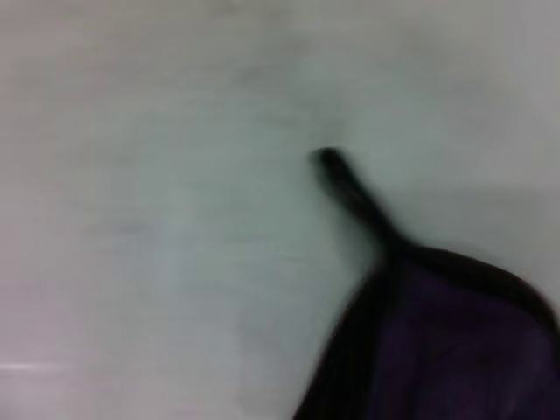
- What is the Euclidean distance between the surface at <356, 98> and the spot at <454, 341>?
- 9 cm
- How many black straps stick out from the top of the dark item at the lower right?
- There is one black strap.
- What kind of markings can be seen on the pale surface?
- The pale surface has faint, blurry grey smudges.
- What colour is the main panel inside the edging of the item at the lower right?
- Dark purple
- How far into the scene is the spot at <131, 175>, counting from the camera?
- 18 cm
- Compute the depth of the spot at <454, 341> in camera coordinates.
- 19 cm
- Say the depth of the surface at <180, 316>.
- 17 cm
